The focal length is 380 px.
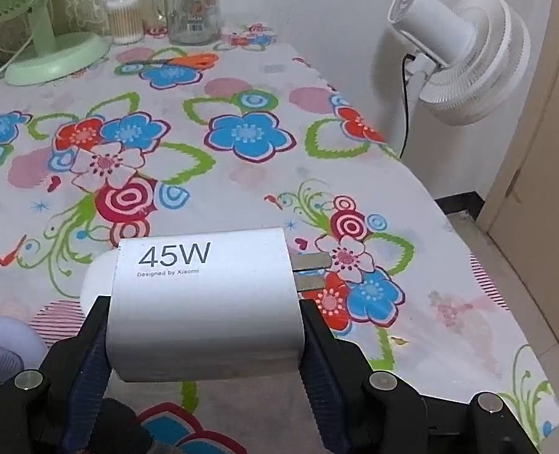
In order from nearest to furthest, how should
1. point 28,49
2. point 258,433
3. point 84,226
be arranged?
point 258,433 → point 84,226 → point 28,49

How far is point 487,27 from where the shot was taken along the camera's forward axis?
55.0 cm

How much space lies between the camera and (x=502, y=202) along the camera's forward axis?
3.901 ft

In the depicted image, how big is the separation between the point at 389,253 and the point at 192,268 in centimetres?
17.2

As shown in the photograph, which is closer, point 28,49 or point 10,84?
point 10,84

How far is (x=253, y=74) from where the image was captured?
43.5 cm

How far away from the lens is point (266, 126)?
34.9cm

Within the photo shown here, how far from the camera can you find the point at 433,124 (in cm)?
99.8

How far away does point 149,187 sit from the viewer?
27.8 centimetres

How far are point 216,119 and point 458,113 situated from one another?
0.493m

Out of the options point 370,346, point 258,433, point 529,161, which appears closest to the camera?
point 258,433

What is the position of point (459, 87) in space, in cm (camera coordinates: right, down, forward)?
(33.3, -23.9, 59.8)

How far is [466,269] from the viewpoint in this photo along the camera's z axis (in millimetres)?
246

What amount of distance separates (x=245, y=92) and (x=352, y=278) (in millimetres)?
257

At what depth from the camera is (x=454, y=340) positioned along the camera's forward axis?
20.7cm

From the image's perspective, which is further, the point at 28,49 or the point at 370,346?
the point at 28,49

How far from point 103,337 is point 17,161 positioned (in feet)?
0.977

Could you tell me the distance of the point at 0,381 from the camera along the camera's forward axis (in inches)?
3.81

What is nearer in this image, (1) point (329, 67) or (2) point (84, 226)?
(2) point (84, 226)

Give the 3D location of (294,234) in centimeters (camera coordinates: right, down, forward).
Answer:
(1.0, 0.5, 25.5)

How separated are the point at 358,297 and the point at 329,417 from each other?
5.83 inches

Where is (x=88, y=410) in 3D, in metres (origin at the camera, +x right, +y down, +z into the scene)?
(-0.044, 0.045, 0.075)

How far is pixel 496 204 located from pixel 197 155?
1.247m
